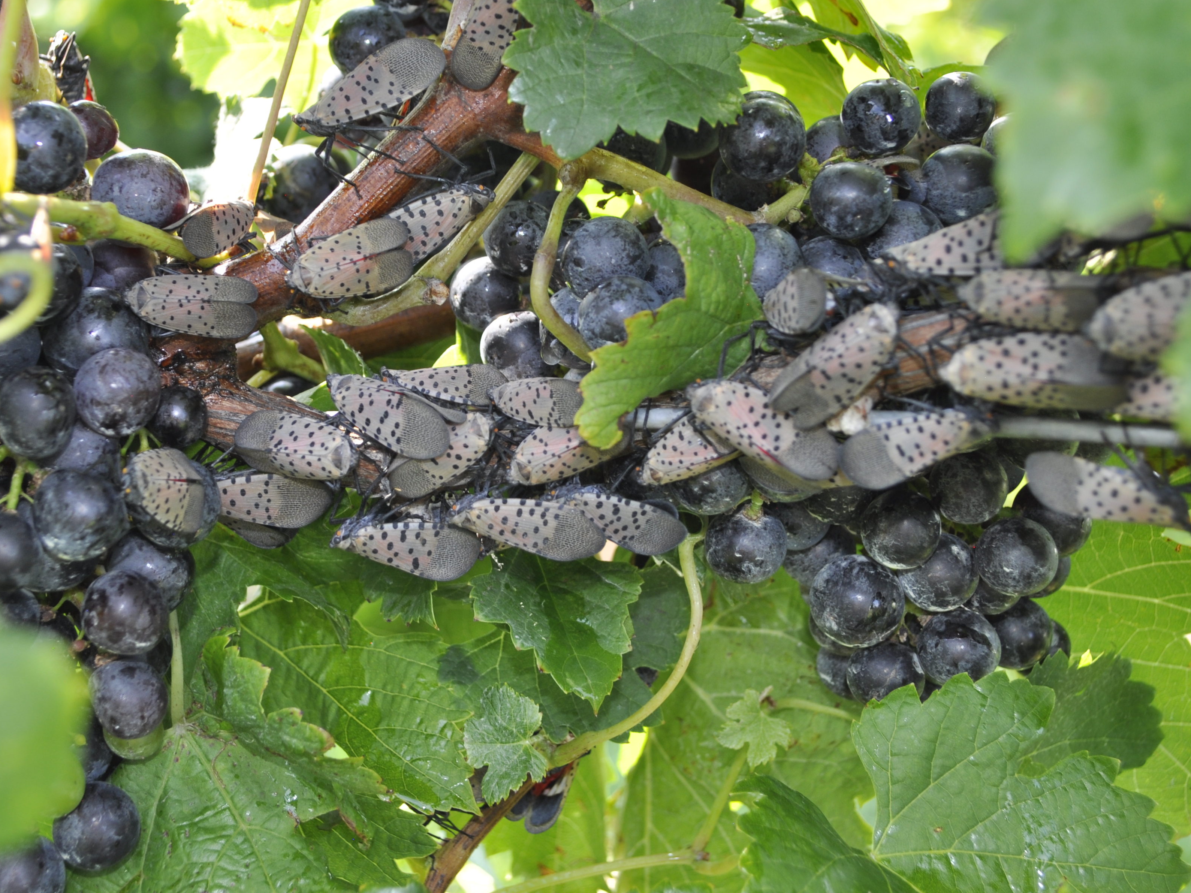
- need width of the spotted lanternfly wing @ <1035, 373>
Answer in mm. Just the number.
= 9
- Longest side of the spotted lanternfly wing @ <1035, 373> — how long? Answer in mm. Just the number.
= 21
- How far does the spotted lanternfly wing @ <1035, 373> lie from the point of view of this shot? Answer in mm. Just the number.
= 166
